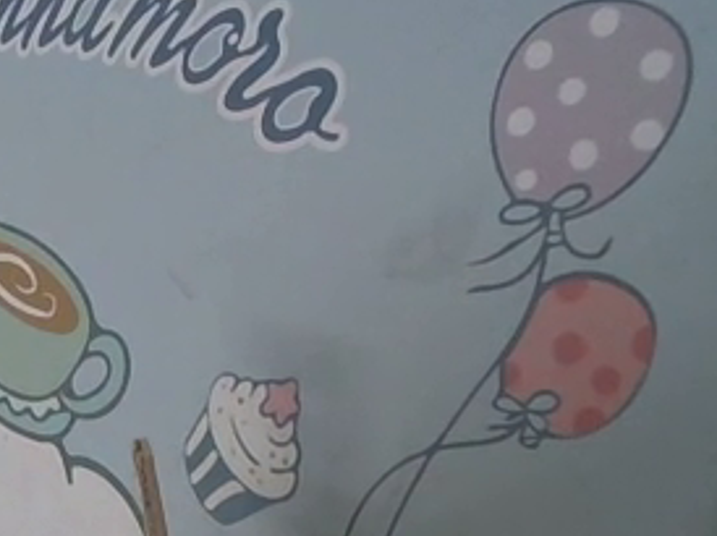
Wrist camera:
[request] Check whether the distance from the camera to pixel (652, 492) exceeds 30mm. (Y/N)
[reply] Y
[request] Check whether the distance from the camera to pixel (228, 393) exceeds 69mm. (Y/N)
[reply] Y
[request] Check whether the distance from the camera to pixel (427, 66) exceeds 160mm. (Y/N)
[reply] N
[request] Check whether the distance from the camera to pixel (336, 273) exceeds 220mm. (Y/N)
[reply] N
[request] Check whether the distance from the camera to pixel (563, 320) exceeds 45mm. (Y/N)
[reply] Y
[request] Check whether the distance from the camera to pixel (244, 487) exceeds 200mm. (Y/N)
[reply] N
